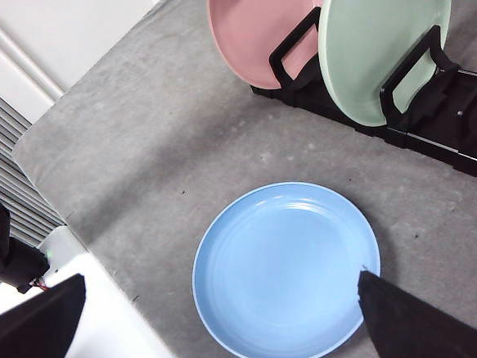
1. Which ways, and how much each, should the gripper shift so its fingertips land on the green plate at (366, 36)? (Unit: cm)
14.9 to the right, 8.7 up, 31.0 forward
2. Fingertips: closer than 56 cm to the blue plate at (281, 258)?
Yes
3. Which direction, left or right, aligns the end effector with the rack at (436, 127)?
right
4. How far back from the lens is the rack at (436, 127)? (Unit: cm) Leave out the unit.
40.8
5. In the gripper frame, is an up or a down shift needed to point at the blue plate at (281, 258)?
down
